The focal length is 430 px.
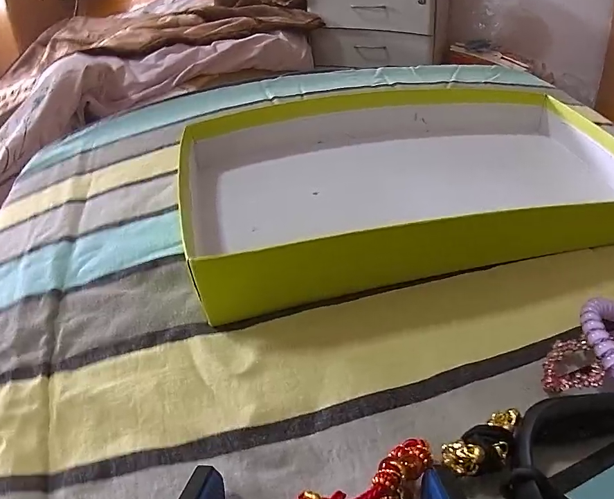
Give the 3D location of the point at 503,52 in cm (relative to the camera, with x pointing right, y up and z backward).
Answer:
(71.5, 80.9, -139.4)

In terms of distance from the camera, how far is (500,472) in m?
0.109

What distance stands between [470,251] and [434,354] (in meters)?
0.051

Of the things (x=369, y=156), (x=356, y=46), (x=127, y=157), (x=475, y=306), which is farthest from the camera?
(x=356, y=46)

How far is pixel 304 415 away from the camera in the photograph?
13.2 cm

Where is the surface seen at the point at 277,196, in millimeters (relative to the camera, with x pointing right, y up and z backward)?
(-16, 30, -234)

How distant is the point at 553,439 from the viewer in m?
0.114

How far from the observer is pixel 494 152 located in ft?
0.889

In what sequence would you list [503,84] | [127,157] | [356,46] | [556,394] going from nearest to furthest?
[556,394] → [127,157] → [503,84] → [356,46]

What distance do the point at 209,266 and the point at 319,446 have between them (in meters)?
0.072

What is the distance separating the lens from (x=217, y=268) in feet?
0.486

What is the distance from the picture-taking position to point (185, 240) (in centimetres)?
15.9

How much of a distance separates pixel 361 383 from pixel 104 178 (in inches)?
9.74

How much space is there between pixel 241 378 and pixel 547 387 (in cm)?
11.2

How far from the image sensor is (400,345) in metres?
0.152

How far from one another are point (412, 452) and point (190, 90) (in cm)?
95.3

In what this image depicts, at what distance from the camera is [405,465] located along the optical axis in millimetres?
110

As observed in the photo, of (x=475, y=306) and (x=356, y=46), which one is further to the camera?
(x=356, y=46)

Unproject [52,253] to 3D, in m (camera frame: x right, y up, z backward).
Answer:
(-0.148, 0.007, -0.219)

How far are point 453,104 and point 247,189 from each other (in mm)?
165

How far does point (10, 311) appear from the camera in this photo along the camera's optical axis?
0.598 feet

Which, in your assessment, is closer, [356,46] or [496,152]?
[496,152]
